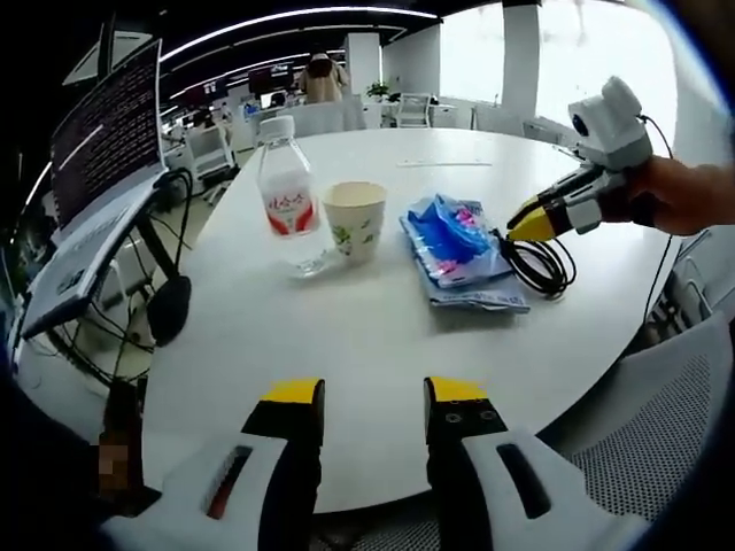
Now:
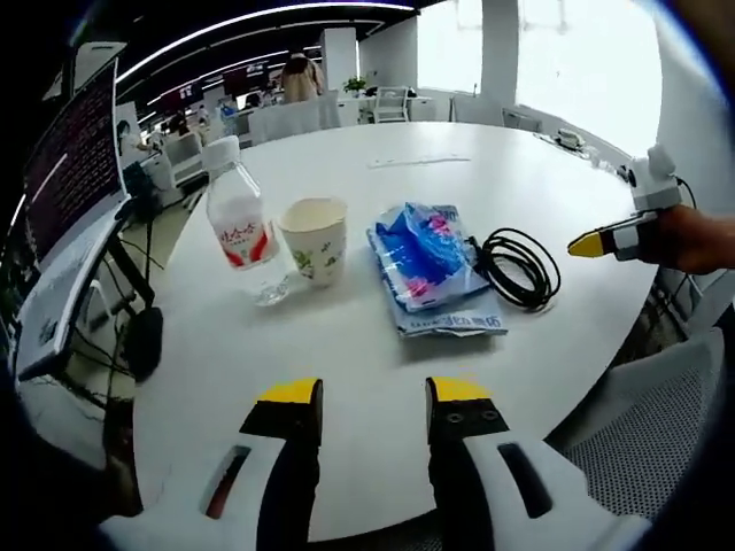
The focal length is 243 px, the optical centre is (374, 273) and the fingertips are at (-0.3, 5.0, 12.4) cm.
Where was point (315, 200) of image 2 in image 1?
[354, 183]
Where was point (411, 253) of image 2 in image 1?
[441, 238]
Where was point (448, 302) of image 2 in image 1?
[475, 282]
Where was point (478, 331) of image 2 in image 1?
[503, 306]
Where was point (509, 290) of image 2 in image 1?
[530, 277]
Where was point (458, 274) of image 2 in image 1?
[485, 256]
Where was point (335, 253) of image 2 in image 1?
[374, 231]
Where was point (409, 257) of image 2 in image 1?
[439, 242]
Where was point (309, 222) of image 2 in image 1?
[352, 199]
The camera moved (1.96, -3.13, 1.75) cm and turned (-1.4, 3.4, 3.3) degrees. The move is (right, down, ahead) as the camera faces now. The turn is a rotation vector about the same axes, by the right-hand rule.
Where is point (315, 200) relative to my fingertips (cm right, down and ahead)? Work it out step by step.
Match in image 1: (354, 183)
Lens distortion: small
Corrected for the turn = (354, 183) rotated by (1.4, -3.4, -3.3) degrees = (334, 177)
Disparity in y = 177 − 200 = -23 px
Pixels from centre = 177 − 273 = -96 px
Depth = (focal length × move down − pixels from centre × move ahead) / disparity = (243 × (-3.13) − (-96) × 1.75) / (-23) = (-760.59 − (-168)) / (-23) = -592.59 / (-23) = 25.8 cm
Right of the camera ≈ -6.6 cm
Down from the camera ≈ -8.2 cm
From the fingertips = (right, down, depth) − fingertips = (-6.6, -8.2, 25.8) − (-0.3, 5.0, 12.4) = (-6.3, -13.2, 13.4) cm
Between the fingers? no
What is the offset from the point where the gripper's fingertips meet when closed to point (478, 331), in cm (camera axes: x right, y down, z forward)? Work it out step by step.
Match in image 1: (503, 306)
Lens distortion: significant, but it mostly cancels in the depth
Corrected for the turn = (503, 306) rotated by (1.4, -3.4, -3.3) degrees = (486, 292)
Disparity in y = 292 − 331 = -39 px
Pixels from centre = 292 − 273 = 19 px
Depth = (focal length × move down − pixels from centre × move ahead) / disparity = (243 × (-3.13) − 19 × 1.75) / (-39) = (-760.59 − 33.25) / (-39) = -793.84 / (-39) = 20.4 cm
Right of the camera ≈ 9.5 cm
Down from the camera ≈ 5.3 cm
From the fingertips = (right, down, depth) − fingertips = (9.5, 5.3, 20.4) − (-0.3, 5.0, 12.4) = (9.8, 0.3, 8.0) cm
Between the fingers? no
